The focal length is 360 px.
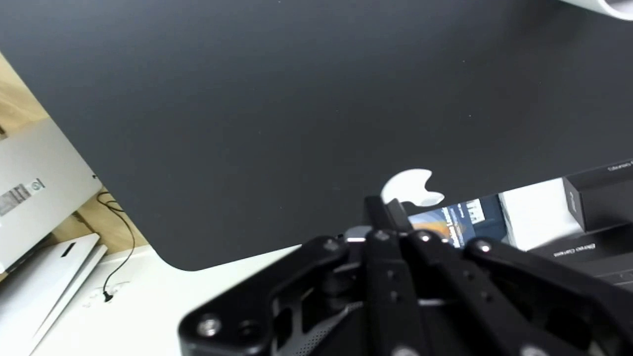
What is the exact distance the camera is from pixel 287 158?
520 millimetres

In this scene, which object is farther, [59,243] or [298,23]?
[59,243]

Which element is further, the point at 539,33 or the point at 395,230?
the point at 539,33

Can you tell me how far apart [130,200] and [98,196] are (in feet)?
3.889

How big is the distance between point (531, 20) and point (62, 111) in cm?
61.9

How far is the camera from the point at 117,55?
0.471 metres

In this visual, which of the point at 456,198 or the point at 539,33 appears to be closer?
the point at 539,33

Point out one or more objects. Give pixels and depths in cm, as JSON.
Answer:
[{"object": "round-cornered black table", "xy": [222, 148], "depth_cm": 52.3}]

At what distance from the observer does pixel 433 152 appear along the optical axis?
490mm

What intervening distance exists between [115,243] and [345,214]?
5.100 feet

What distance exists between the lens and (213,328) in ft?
0.277

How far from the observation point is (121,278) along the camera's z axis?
1.548 meters

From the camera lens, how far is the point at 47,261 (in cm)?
166.3

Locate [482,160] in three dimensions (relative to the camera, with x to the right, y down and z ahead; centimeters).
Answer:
(22.1, -2.6, 48.8)

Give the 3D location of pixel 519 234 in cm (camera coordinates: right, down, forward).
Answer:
(44.0, 11.8, 79.3)

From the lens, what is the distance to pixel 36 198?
1.273 metres

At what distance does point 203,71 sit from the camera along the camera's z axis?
469 millimetres

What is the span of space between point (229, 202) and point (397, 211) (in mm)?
455
